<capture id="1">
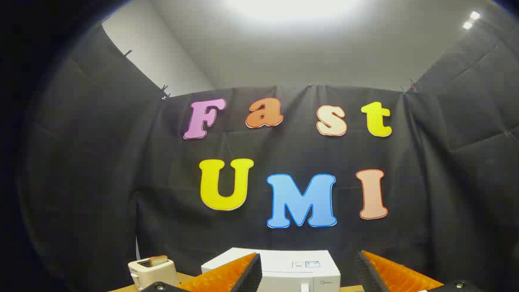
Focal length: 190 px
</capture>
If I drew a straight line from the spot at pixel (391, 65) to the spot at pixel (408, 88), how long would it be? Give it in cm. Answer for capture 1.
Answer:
Around 133.3 centimeters.
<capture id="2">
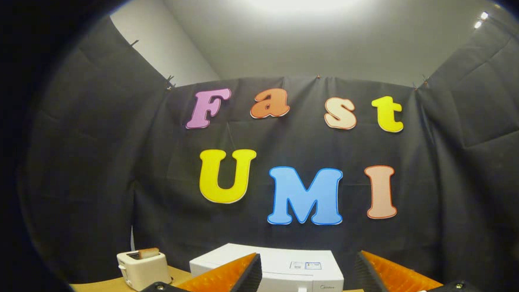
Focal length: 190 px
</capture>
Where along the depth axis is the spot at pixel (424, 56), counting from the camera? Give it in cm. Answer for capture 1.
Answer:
Around 159.8 centimeters.
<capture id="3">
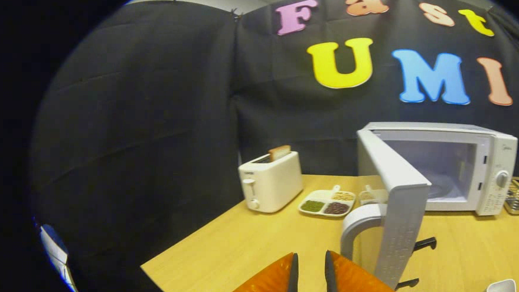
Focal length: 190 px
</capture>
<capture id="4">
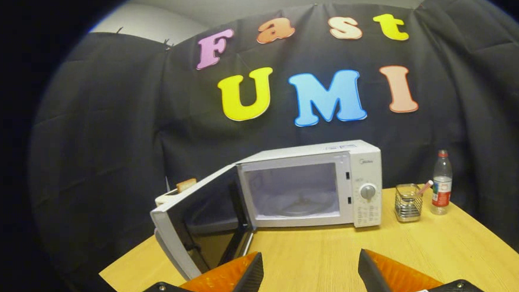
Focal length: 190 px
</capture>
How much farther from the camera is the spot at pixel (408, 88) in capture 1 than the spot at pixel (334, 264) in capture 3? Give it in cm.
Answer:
98.8 centimeters.
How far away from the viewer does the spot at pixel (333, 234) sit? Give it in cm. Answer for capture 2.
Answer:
Around 72.8 centimeters.
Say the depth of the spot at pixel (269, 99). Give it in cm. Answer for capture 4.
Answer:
Around 96.0 centimeters.
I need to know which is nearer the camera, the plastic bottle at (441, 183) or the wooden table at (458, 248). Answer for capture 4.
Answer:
The wooden table.
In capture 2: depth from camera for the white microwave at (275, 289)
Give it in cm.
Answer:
Around 32.2 centimeters.
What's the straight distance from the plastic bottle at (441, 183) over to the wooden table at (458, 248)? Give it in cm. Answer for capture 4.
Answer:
Around 23.1 centimeters.
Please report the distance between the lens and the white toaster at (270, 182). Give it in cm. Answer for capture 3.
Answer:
Around 51.7 centimeters.
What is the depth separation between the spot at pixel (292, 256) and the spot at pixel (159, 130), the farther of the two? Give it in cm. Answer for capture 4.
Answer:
Around 71.3 centimeters.
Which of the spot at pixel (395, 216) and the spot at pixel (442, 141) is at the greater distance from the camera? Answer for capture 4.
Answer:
The spot at pixel (442, 141).
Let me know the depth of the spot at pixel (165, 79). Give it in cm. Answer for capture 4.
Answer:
Around 111.6 centimeters.
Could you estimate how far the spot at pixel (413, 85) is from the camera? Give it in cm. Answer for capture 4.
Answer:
Around 70.1 centimeters.
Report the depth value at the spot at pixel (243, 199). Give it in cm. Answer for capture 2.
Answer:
Around 88.9 centimeters.
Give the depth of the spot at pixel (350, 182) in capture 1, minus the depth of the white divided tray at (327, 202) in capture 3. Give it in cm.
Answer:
36.1 centimeters.
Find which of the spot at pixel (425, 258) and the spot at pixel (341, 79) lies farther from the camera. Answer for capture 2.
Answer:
The spot at pixel (341, 79).
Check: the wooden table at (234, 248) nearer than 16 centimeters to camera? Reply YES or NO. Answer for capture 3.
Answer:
NO.
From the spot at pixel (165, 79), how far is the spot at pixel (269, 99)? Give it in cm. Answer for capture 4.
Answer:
Around 75.5 centimeters.
